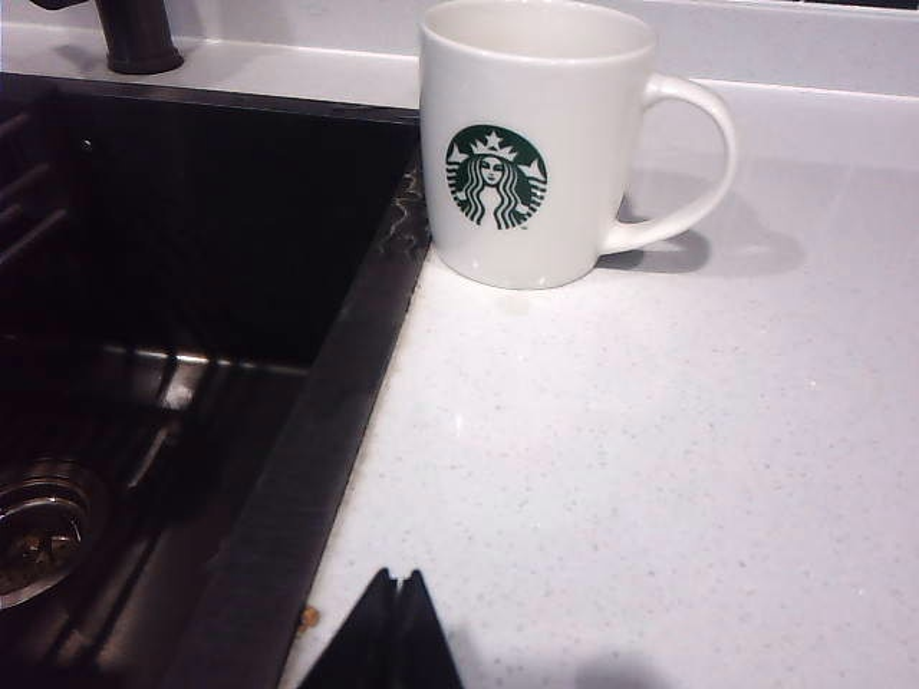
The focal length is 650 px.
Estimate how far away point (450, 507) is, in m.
0.185
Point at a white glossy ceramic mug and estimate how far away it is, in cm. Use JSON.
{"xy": [532, 144], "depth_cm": 22.4}
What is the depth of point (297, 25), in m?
0.490
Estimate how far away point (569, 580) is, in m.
0.169
